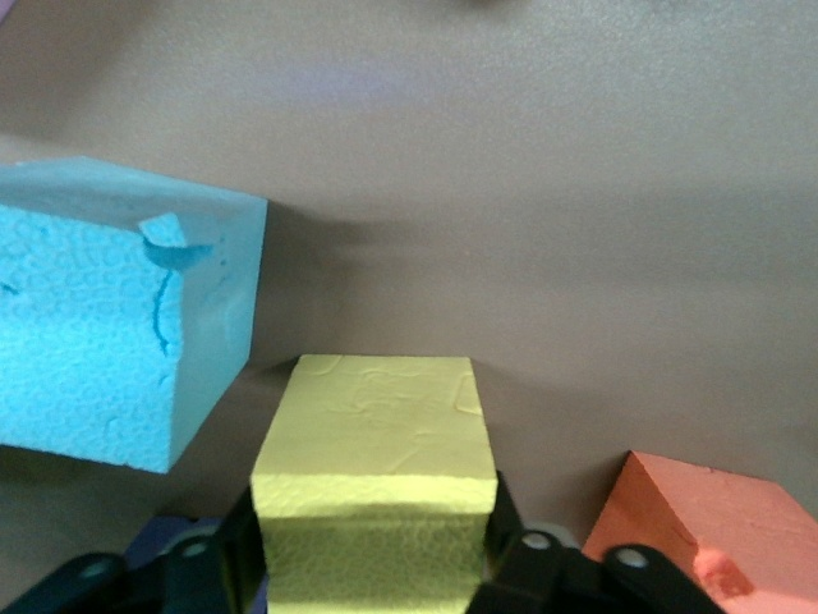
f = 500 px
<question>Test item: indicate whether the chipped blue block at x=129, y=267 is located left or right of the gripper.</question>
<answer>Left for the chipped blue block at x=129, y=267.</answer>
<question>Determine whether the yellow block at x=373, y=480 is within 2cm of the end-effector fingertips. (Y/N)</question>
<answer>N.</answer>
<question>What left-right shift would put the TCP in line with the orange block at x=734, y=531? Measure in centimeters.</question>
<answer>Looks like 11.3cm right.</answer>
